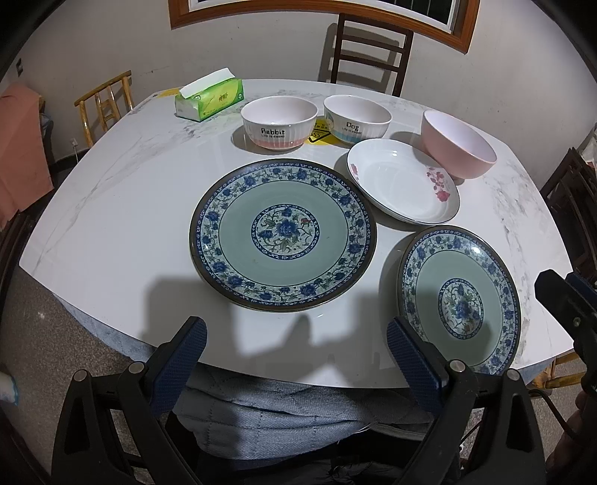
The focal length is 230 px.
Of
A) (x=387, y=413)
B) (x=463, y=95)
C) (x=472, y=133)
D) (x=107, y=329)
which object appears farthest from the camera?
(x=463, y=95)

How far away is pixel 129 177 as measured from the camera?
0.302 m

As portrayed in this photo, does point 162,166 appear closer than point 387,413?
No

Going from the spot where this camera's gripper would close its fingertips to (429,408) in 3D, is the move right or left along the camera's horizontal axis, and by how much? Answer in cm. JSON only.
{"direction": "right", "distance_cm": 4.8}

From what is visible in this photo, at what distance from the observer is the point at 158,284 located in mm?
212

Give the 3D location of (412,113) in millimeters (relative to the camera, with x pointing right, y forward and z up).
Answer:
(296, 458, 360)

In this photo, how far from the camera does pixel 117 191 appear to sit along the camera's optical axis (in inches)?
11.30

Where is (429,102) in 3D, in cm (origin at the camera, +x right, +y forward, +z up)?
(73.9, 91.6, 84.3)

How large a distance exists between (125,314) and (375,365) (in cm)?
26.0

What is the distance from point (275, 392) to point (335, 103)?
0.426 m

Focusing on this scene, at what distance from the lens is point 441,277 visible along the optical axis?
22.0 cm

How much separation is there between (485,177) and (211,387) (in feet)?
1.940

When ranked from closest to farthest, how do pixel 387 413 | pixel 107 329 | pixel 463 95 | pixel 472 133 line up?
pixel 387 413
pixel 107 329
pixel 472 133
pixel 463 95

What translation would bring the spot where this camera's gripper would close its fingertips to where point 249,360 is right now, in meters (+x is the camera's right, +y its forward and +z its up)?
(-0.042, 0.051, -0.059)

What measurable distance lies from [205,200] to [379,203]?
19.7cm

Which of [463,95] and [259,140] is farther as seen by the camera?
[463,95]

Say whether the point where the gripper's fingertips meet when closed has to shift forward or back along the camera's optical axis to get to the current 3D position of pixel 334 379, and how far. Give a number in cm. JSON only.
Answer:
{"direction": "forward", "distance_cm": 4.5}

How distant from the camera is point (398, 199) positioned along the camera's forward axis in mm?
282

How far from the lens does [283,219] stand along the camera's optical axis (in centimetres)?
25.2

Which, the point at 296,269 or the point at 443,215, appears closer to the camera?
the point at 296,269

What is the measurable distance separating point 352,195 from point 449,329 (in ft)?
0.613

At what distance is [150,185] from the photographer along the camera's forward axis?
11.39 inches

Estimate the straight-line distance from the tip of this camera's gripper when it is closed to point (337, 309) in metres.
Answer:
0.089

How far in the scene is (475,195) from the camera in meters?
0.310

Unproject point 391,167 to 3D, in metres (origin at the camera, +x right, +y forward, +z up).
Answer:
(0.144, 0.313, 0.131)

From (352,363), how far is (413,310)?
77 mm

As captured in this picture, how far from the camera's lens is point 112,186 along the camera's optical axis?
294 millimetres
